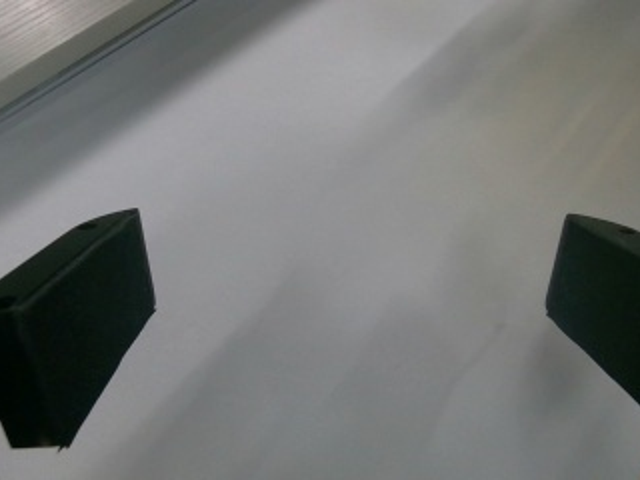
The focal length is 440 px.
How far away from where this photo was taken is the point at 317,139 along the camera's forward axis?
6.39 inches

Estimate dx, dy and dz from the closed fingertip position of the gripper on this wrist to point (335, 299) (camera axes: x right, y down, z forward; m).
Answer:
(-0.005, 0.016, 0.020)

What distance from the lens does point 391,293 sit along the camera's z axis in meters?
0.131

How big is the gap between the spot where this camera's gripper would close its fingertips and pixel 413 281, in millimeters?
30

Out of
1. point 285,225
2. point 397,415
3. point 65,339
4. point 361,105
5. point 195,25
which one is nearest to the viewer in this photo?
point 65,339

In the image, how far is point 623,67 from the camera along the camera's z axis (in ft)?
0.558

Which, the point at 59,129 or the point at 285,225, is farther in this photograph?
the point at 59,129

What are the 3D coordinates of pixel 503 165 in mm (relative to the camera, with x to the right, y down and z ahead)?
(64, -26, 151)

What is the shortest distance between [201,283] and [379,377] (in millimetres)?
62

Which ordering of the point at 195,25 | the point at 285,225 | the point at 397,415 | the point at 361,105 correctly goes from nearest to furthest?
the point at 397,415, the point at 285,225, the point at 361,105, the point at 195,25

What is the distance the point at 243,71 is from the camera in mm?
183

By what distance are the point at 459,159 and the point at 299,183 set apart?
0.057 m

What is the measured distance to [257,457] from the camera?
0.367 ft

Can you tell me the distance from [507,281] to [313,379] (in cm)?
6.5

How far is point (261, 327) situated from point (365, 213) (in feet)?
0.165

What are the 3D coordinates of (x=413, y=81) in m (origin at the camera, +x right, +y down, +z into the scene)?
(0.037, -0.064, 0.174)

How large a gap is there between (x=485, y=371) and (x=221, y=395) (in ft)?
0.239

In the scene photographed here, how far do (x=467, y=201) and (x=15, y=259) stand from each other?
0.154 m

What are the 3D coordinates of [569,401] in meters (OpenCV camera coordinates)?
(0.065, 0.042, 0.113)

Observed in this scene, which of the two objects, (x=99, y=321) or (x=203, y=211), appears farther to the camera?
(x=203, y=211)

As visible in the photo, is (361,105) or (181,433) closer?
(181,433)

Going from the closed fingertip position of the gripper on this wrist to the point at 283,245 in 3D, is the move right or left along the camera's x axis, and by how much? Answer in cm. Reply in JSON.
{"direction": "left", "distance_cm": 2.2}

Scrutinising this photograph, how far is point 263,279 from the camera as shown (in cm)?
13.6

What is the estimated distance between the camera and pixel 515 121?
160 millimetres

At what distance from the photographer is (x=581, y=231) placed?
8.3 centimetres

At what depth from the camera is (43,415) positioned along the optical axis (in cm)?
6.4

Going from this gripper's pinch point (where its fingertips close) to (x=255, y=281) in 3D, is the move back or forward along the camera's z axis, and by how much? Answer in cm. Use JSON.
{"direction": "forward", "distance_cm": 2.5}
